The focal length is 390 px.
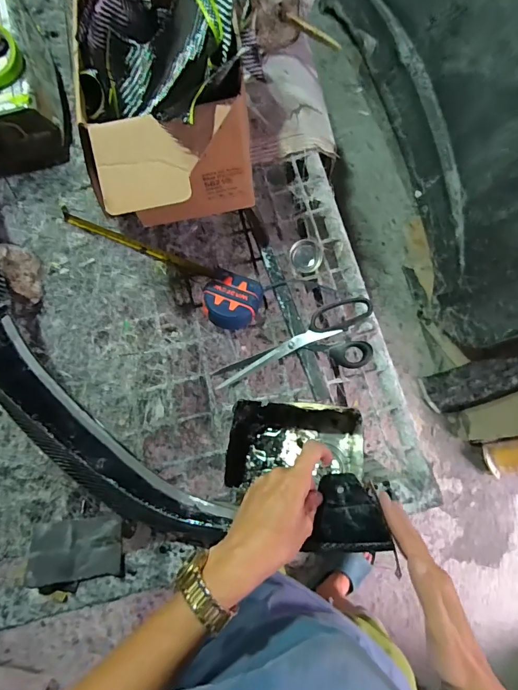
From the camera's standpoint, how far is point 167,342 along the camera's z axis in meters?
0.587

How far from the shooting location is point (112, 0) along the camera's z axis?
0.503m

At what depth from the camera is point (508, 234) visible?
107.3 cm

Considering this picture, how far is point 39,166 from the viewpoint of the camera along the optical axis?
2.247 feet

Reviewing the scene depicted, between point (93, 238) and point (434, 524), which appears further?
point (434, 524)

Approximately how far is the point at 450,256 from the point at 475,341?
0.954 ft

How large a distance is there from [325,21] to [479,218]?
3.922ft

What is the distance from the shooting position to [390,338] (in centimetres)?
142.3

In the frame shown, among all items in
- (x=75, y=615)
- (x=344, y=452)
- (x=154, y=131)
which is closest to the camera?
(x=154, y=131)

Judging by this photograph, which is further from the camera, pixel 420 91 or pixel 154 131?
pixel 420 91

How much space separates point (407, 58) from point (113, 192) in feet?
4.501

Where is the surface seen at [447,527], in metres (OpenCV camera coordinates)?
(0.618, 0.599, 1.292)

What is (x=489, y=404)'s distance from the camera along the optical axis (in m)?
1.255

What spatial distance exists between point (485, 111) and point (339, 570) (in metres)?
1.437

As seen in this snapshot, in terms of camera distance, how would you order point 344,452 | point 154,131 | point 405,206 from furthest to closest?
point 405,206, point 344,452, point 154,131

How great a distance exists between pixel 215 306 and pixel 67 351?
0.777 ft

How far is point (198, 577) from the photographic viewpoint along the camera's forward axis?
1.060 feet

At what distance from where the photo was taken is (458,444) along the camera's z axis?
4.379ft

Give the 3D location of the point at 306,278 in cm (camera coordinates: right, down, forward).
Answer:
(7.3, -10.4, 60.8)

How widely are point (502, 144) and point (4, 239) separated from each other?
122.5cm

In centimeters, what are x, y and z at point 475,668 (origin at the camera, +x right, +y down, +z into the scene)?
(18.4, 27.5, 33.5)

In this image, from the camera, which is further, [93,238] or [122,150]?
[93,238]

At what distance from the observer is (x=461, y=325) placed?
49.91 inches
